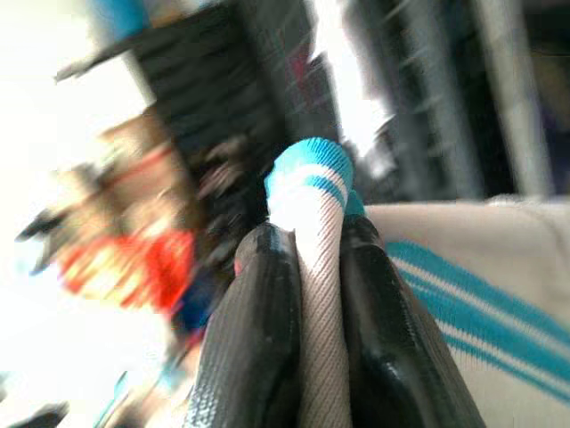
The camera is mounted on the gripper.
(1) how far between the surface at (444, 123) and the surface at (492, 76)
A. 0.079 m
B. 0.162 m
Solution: B.
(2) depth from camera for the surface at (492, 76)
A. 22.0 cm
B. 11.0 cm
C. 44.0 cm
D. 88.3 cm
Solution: D.
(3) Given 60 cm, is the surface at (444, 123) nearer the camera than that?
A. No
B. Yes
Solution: A.
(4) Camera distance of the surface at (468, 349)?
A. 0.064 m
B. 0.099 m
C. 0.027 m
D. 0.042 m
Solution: B.
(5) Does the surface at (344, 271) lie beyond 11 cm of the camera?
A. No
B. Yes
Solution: A.
